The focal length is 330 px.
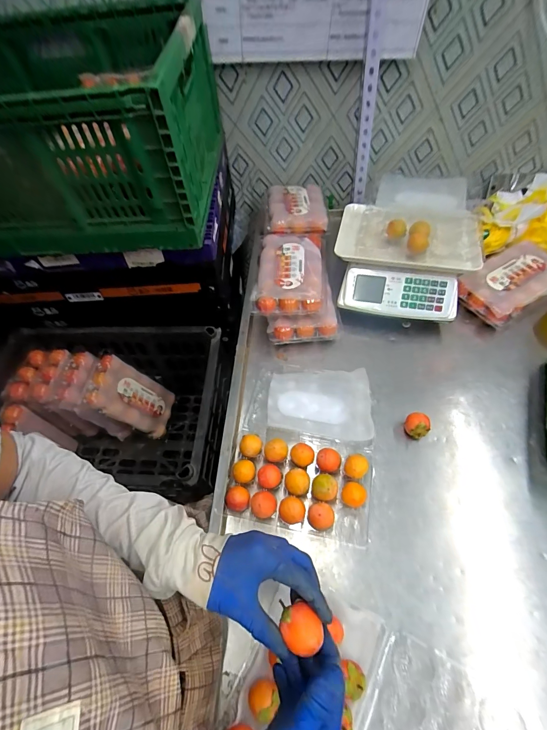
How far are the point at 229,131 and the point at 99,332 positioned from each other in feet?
1.950

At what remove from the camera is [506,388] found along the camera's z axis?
639 millimetres

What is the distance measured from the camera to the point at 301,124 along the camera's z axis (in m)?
0.877

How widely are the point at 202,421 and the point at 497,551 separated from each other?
496 mm

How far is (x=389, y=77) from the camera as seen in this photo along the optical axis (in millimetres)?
789

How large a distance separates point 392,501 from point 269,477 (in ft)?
0.668

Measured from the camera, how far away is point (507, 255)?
74.7 centimetres

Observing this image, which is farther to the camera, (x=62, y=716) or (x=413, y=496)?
(x=413, y=496)

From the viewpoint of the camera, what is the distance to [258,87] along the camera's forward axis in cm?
83.1

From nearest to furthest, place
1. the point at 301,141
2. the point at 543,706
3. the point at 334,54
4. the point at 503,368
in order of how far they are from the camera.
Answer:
the point at 543,706 < the point at 503,368 < the point at 334,54 < the point at 301,141

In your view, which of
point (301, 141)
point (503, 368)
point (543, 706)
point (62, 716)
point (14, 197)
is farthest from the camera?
point (301, 141)

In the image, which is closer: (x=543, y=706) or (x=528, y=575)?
(x=543, y=706)

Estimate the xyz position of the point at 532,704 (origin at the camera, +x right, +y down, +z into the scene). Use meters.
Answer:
(0.311, 0.411, 0.362)

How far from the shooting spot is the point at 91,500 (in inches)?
12.37

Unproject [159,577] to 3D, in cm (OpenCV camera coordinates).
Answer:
(-10.7, 20.0, 28.4)

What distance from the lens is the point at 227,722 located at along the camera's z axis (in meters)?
0.358

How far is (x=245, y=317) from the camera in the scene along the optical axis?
72.3 cm

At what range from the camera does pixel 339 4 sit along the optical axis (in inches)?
27.21

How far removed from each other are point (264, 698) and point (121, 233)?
712 mm

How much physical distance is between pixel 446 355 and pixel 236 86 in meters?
0.770

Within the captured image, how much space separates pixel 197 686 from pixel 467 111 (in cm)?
115.0

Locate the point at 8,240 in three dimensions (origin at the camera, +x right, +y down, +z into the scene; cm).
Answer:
(-47.1, -21.3, 59.8)

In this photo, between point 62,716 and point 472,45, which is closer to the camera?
point 62,716
